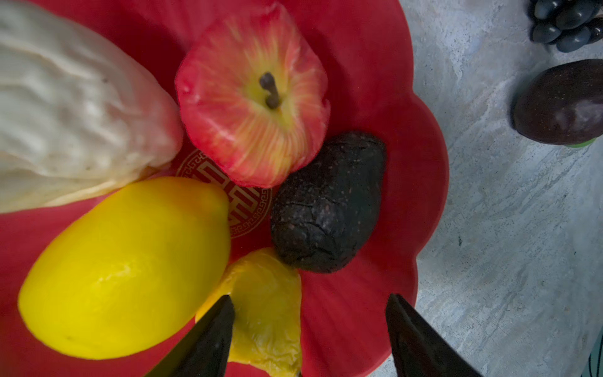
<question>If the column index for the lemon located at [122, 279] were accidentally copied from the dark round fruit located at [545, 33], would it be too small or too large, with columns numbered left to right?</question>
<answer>too large</answer>
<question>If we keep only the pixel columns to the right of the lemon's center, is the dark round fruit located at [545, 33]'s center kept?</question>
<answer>yes</answer>
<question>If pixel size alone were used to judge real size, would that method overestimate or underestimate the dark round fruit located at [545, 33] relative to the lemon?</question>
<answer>underestimate</answer>
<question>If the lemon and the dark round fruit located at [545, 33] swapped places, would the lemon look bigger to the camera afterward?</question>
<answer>no</answer>
